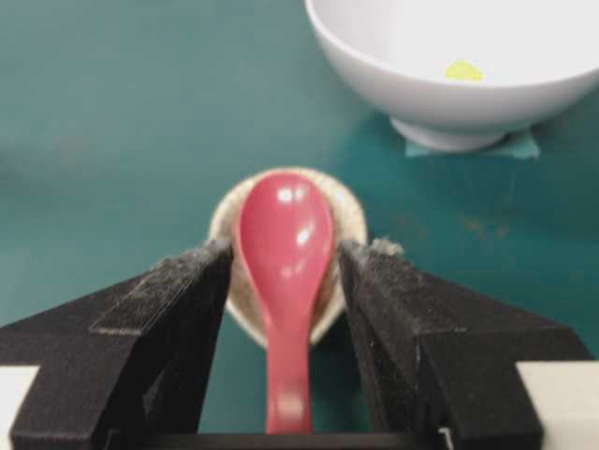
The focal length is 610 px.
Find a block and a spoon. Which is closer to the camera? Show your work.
Block: pixel (463, 70), depth: about 32.9 cm
Spoon: pixel (285, 235), depth: about 24.9 cm
Compare the depths: 24.9 < 32.9
Closer to the camera: spoon
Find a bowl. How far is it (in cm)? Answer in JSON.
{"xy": [449, 104], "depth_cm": 24.2}
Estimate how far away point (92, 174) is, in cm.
31.2
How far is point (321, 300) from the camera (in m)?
0.237
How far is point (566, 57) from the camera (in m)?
0.309
